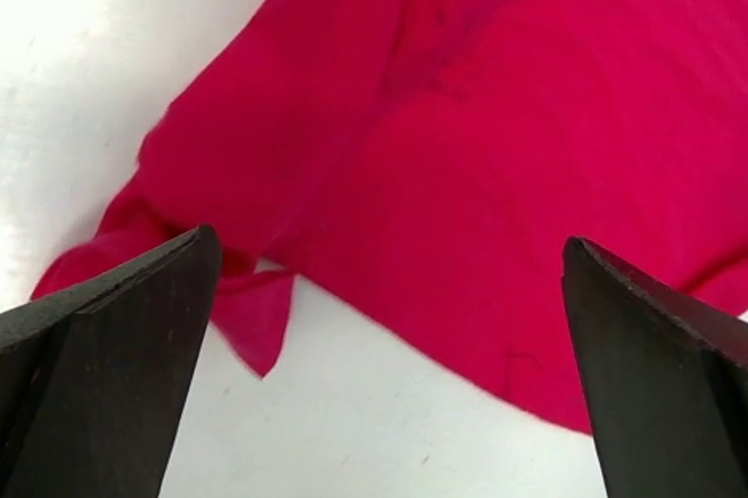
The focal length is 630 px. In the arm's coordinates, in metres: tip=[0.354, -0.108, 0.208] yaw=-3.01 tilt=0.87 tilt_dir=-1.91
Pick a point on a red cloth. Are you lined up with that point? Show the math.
Red cloth: at (551, 29)
Going straight down, the gripper lands at: (235, 168)
Offset right in the image ≈ 0.210 m
Offset up in the image ≈ 0.079 m
Image right, in the arm's axes = (cos(yaw), sin(yaw)) = (cos(-3.01), sin(-3.01)) = (-0.991, -0.131)
Image up, in the arm's axes = (-sin(yaw), cos(yaw)) = (0.131, -0.991)
Move = offset right * image right + offset up * image up = 0.210 * (-0.991, -0.131) + 0.079 * (0.131, -0.991) = (-0.198, -0.106) m
Goal = tip + move = (0.354, -0.108) + (-0.198, -0.106) = (0.156, -0.214) m
Length of the move = sqrt((-0.198)^2 + (-0.106)^2) = 0.225 m
Lined up (within 0.02 m)? 0.225 >= 0.02, so no
